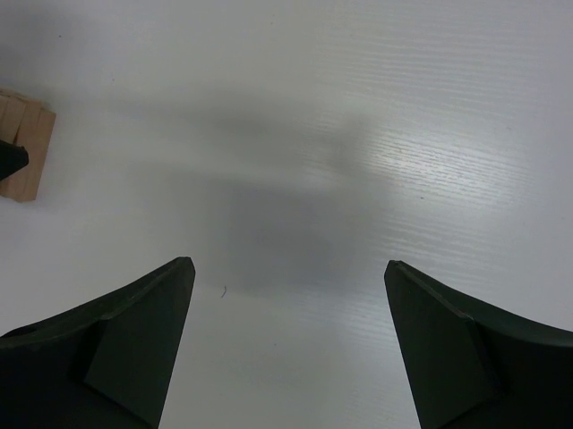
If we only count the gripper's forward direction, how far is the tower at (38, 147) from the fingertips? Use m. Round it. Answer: about 0.14 m
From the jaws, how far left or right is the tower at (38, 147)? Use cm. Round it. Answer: left 19 cm
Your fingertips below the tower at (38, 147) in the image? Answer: yes
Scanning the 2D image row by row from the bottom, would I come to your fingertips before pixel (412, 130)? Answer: yes
